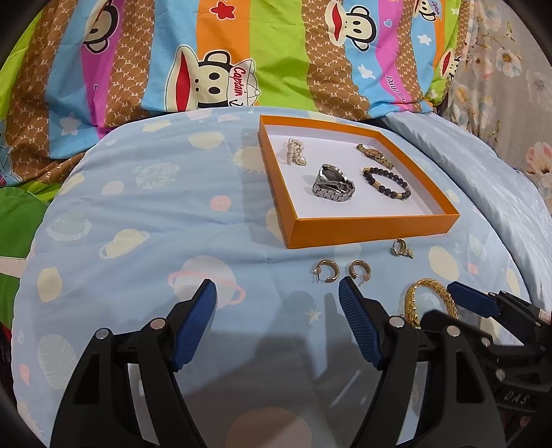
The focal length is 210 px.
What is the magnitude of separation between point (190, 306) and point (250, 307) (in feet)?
0.15

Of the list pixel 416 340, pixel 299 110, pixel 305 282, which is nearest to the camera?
pixel 416 340

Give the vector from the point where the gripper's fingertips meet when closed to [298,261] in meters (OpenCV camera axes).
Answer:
(0.017, -0.007, 0.022)

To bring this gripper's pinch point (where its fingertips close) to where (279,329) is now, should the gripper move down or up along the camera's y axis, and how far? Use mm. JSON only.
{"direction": "down", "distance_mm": 30}

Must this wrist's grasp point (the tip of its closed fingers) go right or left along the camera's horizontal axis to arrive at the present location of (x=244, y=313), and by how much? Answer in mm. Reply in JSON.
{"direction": "left", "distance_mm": 19}

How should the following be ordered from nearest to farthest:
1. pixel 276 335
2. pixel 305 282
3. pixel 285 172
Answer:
pixel 276 335, pixel 305 282, pixel 285 172

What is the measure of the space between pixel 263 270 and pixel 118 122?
1.591 ft

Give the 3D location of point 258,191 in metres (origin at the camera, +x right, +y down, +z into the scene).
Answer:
(-0.016, -0.031, 0.202)

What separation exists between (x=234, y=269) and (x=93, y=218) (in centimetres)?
15.1

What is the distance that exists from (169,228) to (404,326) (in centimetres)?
16.8

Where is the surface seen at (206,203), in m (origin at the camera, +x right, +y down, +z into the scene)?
(-0.061, -0.018, 0.181)

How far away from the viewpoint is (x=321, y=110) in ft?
1.54

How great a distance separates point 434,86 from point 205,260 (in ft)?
3.85

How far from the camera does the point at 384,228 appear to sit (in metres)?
0.16

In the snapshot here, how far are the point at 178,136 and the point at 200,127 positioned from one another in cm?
4.1

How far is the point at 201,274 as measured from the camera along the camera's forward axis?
13.5 centimetres

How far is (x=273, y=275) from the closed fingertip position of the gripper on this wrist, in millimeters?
12

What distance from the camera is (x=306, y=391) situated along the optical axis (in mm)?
92

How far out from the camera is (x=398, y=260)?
0.16 m

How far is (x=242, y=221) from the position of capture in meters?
0.17

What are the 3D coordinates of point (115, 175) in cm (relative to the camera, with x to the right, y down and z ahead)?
(-18.8, -5.7, 19.2)

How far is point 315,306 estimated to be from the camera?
0.13 meters

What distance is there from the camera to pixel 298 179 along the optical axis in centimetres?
22.3

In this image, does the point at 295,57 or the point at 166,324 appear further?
the point at 295,57

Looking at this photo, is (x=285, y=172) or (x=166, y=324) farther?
(x=285, y=172)

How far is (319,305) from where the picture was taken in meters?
0.13
